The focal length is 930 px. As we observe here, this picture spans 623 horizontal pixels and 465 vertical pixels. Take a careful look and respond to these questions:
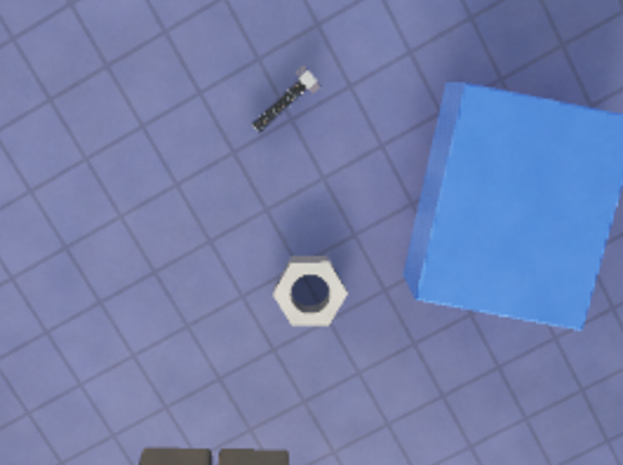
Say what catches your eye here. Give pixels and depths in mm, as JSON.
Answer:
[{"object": "bolt", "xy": [287, 99], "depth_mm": 363}, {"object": "nut", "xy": [318, 311], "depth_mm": 372}, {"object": "box", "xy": [518, 205], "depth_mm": 333}]

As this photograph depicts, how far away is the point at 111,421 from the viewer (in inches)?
15.39

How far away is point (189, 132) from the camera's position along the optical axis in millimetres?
372

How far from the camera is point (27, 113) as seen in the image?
14.57 inches

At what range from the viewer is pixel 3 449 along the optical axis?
39.2 cm

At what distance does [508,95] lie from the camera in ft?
1.07
